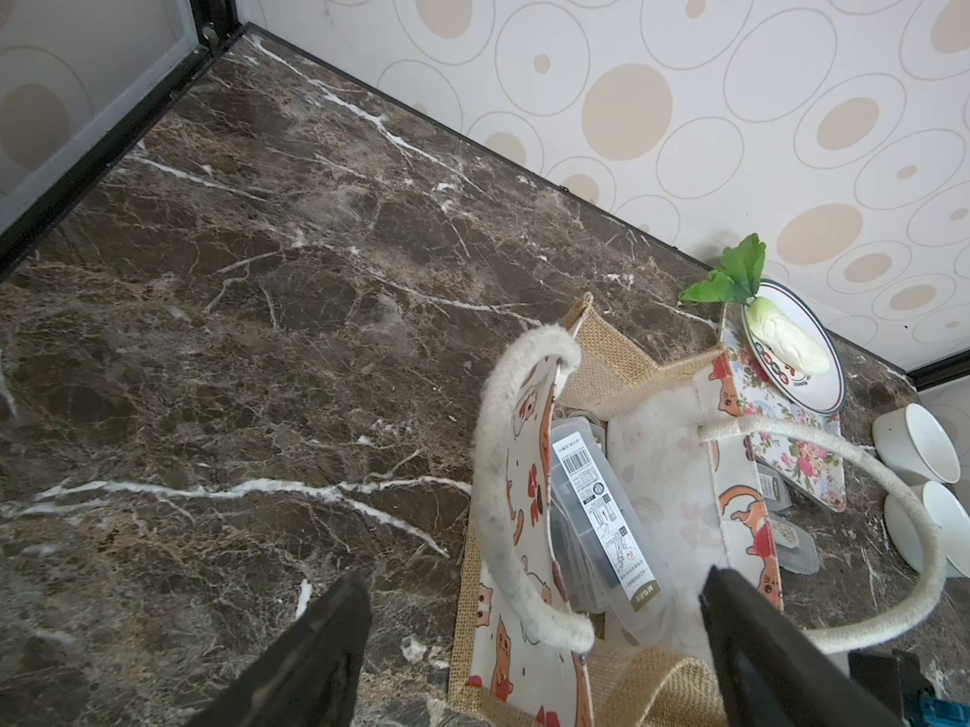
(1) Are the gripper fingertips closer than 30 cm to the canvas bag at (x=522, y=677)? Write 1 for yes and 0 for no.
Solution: 1
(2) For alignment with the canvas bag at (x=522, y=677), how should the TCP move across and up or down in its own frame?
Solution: left by 0.7 cm and down by 14.7 cm
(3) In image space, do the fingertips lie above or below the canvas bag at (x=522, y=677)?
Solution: above
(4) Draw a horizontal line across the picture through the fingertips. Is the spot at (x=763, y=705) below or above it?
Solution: below
